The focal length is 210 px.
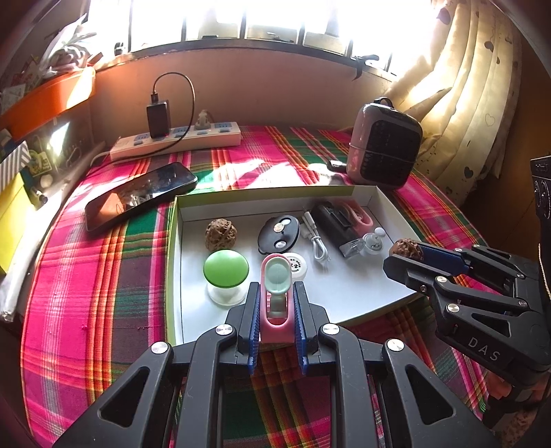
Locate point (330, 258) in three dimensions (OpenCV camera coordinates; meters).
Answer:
(0.054, 0.024, 0.204)

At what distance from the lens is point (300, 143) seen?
0.406 metres

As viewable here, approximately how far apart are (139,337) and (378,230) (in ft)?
0.777

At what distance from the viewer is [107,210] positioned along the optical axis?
0.652ft

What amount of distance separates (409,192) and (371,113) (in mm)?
181

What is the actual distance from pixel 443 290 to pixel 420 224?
22.7 centimetres

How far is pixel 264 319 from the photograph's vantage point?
100 mm

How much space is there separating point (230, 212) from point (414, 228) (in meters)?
0.254

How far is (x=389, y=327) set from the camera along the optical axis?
158 millimetres

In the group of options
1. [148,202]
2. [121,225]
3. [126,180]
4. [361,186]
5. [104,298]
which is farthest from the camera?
[126,180]

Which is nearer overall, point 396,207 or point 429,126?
point 396,207

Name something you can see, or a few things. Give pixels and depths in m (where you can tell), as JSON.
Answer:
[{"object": "tray", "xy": [344, 190], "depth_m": 0.239}, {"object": "window", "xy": [261, 17]}]

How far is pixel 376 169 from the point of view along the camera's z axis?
0.284 m

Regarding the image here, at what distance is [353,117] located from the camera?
1.668ft

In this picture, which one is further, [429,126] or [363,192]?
[429,126]

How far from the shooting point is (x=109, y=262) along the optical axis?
16.6cm

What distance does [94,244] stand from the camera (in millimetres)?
175

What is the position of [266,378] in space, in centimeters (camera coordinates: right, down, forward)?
(-0.6, 10.1, 12.5)
